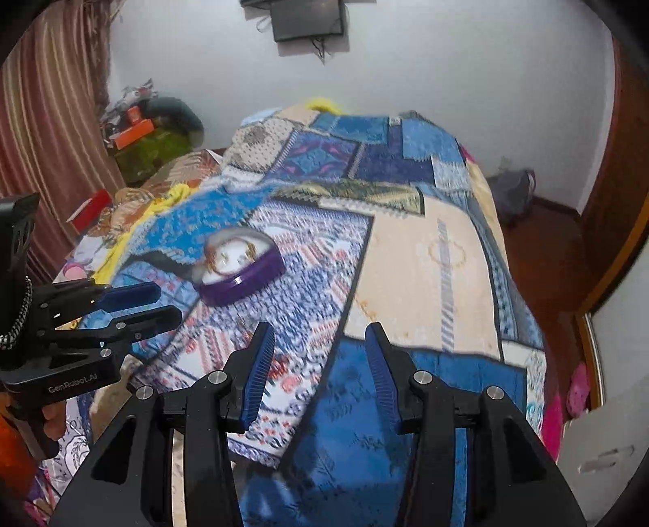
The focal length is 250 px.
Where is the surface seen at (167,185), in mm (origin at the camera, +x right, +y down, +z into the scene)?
(-729, -370, 969)

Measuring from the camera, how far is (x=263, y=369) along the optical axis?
93 mm

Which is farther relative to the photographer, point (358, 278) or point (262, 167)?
point (262, 167)

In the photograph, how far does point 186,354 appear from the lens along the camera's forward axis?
206mm

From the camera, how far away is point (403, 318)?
0.233m

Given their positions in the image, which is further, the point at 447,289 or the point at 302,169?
the point at 302,169

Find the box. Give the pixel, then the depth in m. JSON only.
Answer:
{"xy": [239, 269], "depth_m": 0.234}

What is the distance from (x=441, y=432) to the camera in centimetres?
5.1

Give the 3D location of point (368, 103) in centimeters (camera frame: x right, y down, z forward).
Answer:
(26.3, -94.2, 124.2)

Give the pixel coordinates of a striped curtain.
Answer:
(43, 133)

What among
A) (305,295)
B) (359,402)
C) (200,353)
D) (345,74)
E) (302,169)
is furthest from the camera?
(345,74)

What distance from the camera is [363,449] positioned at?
0.419 feet

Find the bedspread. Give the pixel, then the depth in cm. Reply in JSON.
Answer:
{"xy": [426, 251], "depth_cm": 30.3}

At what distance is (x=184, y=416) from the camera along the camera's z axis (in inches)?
2.36

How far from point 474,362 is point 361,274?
0.153 m

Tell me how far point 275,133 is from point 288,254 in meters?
0.540

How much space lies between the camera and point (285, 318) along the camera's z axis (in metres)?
0.234

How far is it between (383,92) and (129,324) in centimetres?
153.9

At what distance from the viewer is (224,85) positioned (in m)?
1.264

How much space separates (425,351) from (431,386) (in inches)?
5.83
